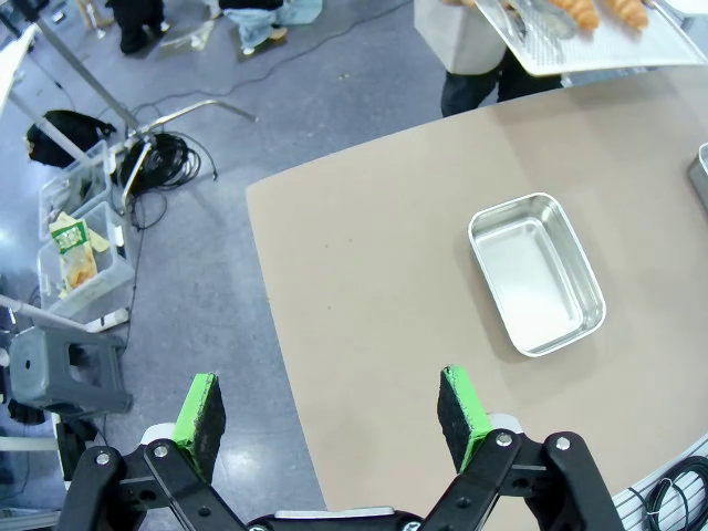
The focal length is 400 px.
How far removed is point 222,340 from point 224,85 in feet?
4.402

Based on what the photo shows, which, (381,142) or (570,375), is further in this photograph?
(381,142)

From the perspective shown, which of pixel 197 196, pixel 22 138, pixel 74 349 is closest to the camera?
pixel 74 349

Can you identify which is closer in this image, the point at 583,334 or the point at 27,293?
the point at 583,334

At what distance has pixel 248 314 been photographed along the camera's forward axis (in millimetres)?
1524

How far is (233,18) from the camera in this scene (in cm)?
169.0

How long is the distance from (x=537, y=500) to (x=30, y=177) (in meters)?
3.058

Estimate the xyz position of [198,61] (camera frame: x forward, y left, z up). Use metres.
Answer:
(2.032, 0.867, 1.253)

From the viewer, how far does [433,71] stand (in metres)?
1.703

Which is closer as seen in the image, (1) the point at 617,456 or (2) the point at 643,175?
(1) the point at 617,456

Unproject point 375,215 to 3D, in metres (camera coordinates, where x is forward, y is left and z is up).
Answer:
(0.543, -0.041, 0.080)

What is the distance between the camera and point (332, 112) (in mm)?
1727

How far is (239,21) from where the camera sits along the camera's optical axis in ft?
5.700

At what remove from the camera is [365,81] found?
1750 mm

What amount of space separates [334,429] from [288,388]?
984mm

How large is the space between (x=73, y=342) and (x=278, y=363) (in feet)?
2.690

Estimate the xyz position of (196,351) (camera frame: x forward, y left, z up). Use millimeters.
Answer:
(1526, 603, -311)

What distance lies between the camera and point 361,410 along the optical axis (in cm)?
47.4

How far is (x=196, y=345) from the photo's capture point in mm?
1532

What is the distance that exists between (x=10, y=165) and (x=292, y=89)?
7.585ft

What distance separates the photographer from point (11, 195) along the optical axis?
2.086 meters

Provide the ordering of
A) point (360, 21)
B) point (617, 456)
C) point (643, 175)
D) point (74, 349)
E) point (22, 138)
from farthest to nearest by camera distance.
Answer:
1. point (22, 138)
2. point (360, 21)
3. point (74, 349)
4. point (643, 175)
5. point (617, 456)

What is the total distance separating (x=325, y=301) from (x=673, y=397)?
0.504 metres
